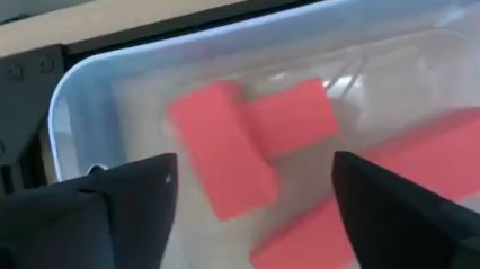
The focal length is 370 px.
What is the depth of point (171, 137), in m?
0.21
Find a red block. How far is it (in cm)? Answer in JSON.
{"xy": [292, 119], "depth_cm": 18.2}
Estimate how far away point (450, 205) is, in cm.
7.1
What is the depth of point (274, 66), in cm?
20.1
